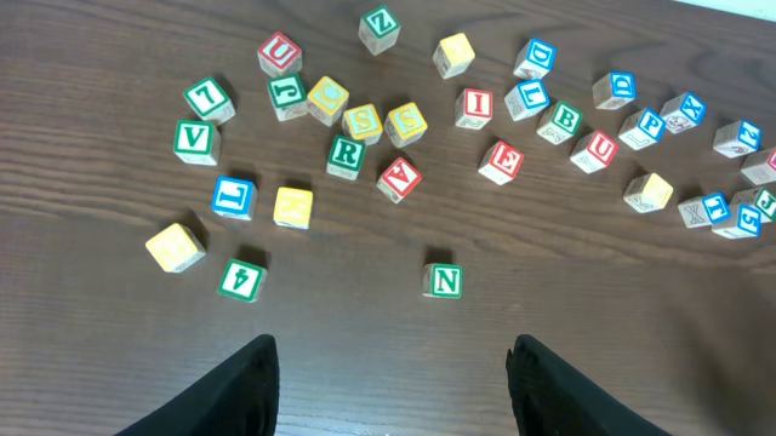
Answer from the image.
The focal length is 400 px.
### Is the red-faced cube at 502,161 to the gripper's left or to its right?
Right

### Is the yellow cube at 295,199 to the gripper's left or to its right?
Left

### How far should I advance the hand so its fingertips are level with the red-faced cube at 502,161, in meters?
0.307 m

